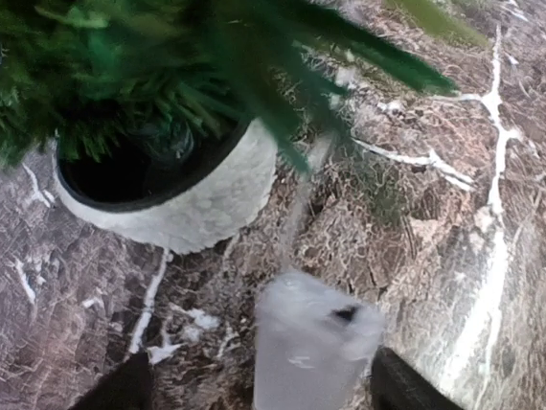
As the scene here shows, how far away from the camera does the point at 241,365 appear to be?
13.8cm

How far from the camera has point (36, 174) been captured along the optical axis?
21.8cm

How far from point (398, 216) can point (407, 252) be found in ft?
0.06

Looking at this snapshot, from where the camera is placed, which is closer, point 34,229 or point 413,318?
point 413,318

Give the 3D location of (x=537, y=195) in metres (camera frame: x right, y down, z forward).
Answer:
(0.148, -0.004, 0.143)

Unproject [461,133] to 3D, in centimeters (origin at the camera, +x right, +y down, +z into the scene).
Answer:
(11.0, -4.1, 16.7)

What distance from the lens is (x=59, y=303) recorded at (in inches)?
6.56

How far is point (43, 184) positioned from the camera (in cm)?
21.2

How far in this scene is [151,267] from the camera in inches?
6.57

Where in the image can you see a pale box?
(310,358)

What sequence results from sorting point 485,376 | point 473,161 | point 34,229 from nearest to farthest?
1. point 485,376
2. point 473,161
3. point 34,229

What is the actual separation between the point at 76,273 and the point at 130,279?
0.04 meters

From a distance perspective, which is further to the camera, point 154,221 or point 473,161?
point 473,161

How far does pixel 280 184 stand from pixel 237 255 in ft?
0.14

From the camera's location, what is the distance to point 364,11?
0.23 meters

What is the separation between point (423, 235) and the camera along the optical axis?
149 millimetres

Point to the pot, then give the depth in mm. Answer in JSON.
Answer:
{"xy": [186, 204], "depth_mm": 113}

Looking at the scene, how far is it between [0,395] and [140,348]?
132mm

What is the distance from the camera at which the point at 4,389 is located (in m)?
0.14
